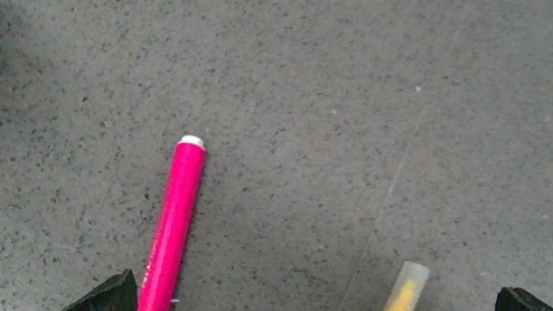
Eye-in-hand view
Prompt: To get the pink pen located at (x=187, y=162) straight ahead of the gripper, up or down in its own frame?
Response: down

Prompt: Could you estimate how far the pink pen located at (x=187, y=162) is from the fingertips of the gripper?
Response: around 0.135 meters

